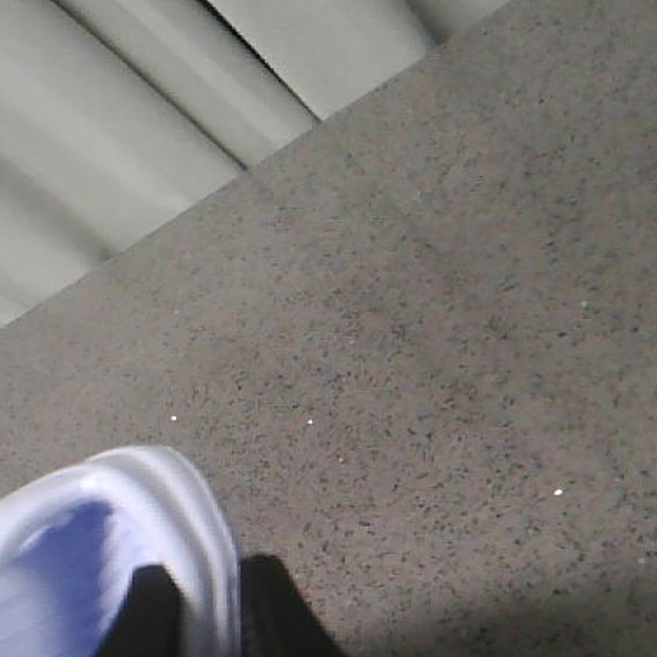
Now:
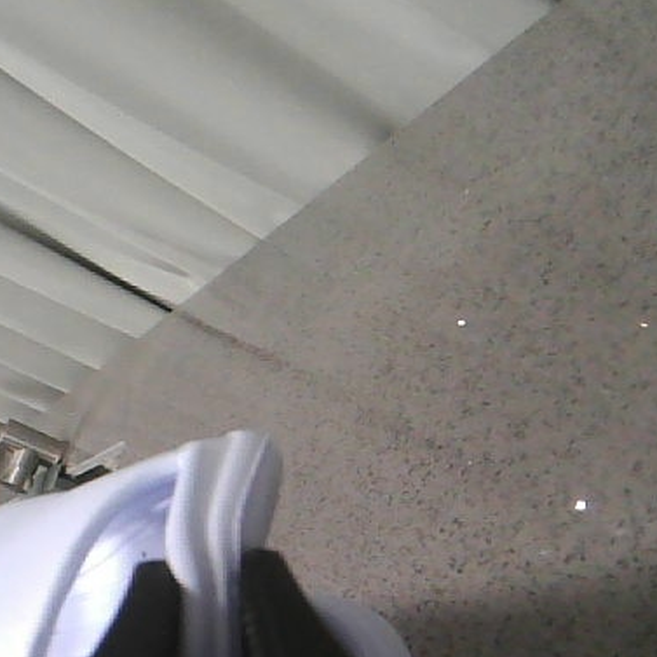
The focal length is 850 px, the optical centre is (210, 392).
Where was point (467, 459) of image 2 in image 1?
hidden
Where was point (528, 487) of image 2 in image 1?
hidden
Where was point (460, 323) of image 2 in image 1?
[173, 418]
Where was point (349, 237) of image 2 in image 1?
[72, 342]
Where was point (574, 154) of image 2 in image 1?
[258, 290]
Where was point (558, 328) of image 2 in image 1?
[249, 423]
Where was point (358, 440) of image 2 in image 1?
hidden
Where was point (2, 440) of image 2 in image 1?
out of view
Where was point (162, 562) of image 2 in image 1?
moved
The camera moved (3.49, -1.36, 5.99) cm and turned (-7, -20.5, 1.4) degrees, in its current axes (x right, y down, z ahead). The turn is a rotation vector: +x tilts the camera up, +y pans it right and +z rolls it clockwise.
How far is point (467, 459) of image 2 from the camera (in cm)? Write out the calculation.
Match in image 1: hidden, so can't triangulate
Estimated depth ≈ 40.9 cm
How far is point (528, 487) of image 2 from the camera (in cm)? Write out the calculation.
Match in image 1: hidden, so can't triangulate
Estimated depth ≈ 36.4 cm
